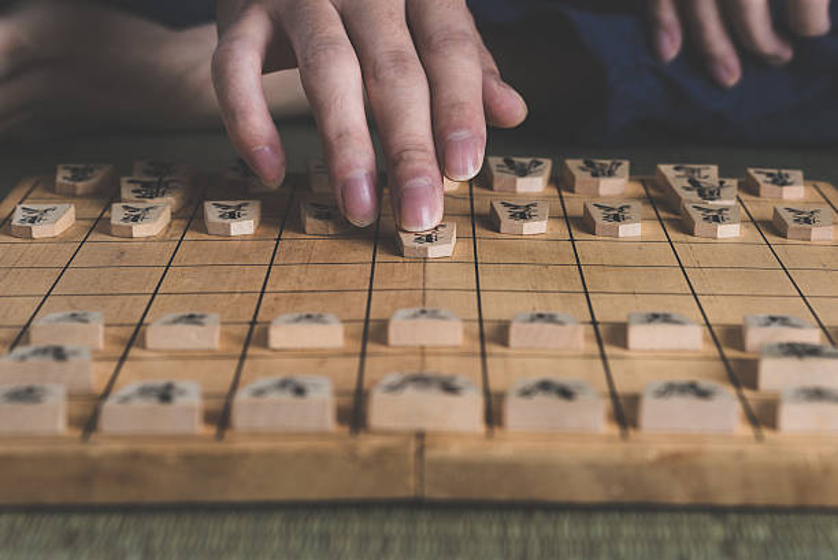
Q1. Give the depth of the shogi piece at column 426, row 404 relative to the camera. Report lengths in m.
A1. 0.342 meters

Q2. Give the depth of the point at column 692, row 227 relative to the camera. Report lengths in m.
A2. 0.451 meters

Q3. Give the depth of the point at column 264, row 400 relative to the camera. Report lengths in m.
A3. 0.341 meters

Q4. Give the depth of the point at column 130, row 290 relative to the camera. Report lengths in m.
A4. 0.408 meters

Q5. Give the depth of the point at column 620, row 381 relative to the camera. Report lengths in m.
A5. 0.362 meters

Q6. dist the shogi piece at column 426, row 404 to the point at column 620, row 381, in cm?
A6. 5.4 centimeters

